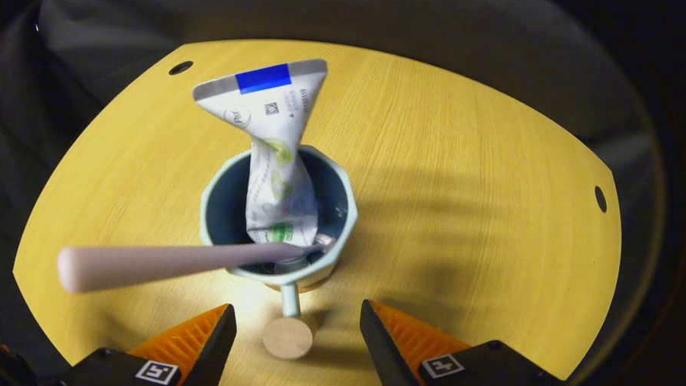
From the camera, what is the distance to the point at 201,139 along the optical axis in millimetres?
272

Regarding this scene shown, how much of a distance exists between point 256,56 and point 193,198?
13.12 inches

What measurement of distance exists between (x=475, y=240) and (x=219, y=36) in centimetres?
61.8

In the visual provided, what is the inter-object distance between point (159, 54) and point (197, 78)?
27.2 cm

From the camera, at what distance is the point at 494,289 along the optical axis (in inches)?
8.32

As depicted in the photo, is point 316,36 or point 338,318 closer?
point 338,318

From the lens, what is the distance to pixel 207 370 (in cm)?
6.6

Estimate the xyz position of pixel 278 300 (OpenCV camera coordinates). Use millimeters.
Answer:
(-55, 110, 196)

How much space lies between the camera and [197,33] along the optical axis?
1.188 feet

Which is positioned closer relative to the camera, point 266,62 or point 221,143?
point 221,143

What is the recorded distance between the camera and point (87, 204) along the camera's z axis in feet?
0.695

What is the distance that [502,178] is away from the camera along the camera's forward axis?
0.275 m

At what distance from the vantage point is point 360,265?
0.218m

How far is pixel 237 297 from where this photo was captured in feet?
0.632

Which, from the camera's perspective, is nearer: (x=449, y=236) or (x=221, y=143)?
(x=449, y=236)

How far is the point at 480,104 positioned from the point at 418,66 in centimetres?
13.1

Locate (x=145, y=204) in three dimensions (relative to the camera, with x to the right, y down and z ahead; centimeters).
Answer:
(-23.7, 1.1, 22.5)

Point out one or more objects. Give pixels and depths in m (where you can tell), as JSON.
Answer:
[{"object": "cup", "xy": [222, 217]}, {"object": "toothbrush", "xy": [165, 265]}, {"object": "desktop", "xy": [477, 179], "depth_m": 0.270}, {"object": "toothpaste", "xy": [274, 149]}]
